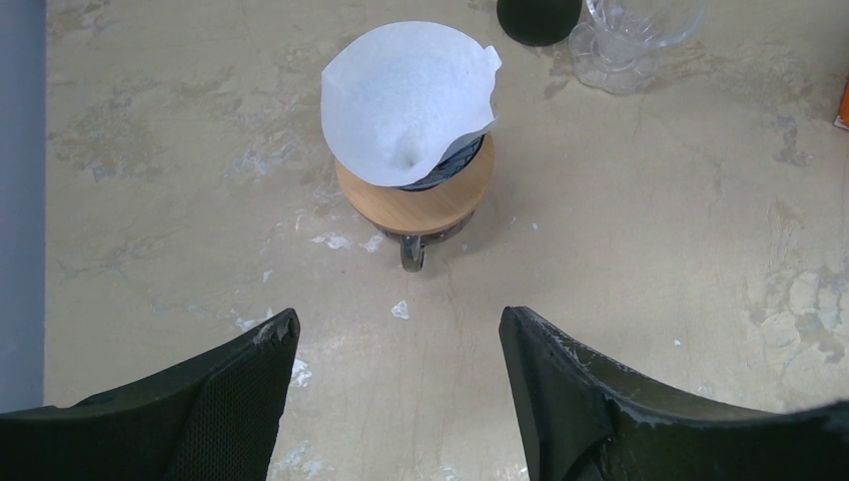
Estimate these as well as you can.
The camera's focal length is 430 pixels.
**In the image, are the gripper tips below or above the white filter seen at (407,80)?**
below

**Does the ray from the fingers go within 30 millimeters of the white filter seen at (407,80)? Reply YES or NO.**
YES

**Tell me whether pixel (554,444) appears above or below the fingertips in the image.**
below

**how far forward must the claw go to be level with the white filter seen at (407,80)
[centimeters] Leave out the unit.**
19.5

